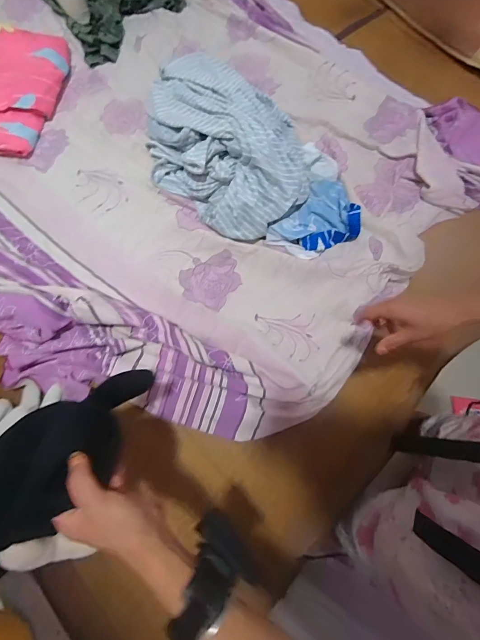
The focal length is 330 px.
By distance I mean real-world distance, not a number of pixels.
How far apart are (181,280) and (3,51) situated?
2.623ft

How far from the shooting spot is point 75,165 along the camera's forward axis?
2.586ft

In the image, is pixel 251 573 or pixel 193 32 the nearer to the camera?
pixel 251 573

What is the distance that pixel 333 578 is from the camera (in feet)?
1.974

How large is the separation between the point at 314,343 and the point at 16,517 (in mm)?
588

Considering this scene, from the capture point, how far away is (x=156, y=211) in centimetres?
78.0

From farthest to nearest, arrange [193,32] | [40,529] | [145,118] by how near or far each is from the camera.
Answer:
[193,32] > [145,118] > [40,529]

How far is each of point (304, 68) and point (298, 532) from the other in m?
1.197

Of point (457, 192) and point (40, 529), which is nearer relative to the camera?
point (40, 529)

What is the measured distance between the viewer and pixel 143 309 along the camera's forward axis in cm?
69.1

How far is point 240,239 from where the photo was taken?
0.777m

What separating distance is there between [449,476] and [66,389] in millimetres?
700

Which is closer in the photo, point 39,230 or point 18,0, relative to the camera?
point 39,230

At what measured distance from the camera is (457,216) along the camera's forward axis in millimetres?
895

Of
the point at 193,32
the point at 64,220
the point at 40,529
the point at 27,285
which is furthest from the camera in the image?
the point at 193,32

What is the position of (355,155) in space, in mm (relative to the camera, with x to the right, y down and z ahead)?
(313, -464, 943)

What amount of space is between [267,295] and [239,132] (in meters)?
0.368

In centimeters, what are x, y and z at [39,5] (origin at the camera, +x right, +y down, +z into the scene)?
(-66.3, -104.4, 97.1)

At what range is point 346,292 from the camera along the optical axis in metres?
0.767

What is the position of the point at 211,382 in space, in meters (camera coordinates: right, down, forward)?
(-0.061, 0.117, 0.662)

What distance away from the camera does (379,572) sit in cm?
55.0

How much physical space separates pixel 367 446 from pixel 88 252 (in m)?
0.756

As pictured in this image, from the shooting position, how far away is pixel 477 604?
43.4 cm
